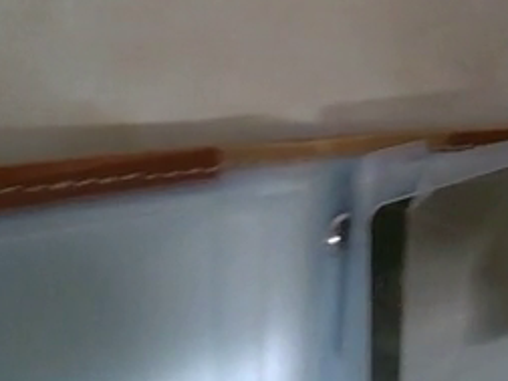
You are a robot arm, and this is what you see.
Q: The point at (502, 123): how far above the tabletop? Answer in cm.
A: 0.0 cm
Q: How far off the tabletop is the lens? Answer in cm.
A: 10.2 cm
